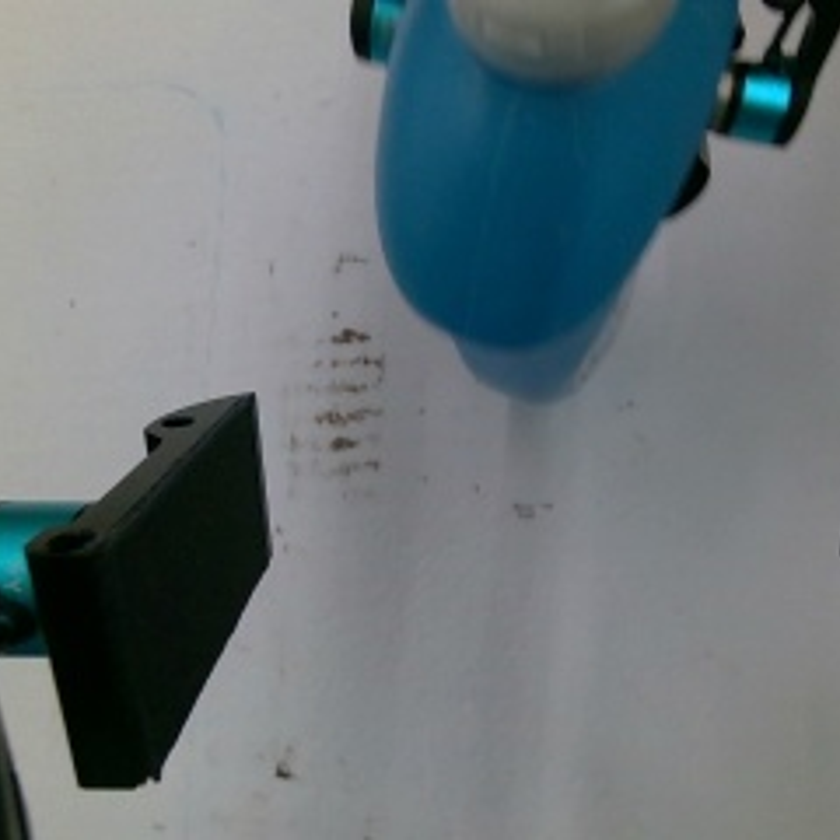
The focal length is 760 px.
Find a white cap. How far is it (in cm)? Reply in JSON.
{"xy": [544, 40], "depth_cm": 9.7}
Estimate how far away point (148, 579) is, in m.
0.074
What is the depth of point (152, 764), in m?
0.073
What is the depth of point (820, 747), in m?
0.288
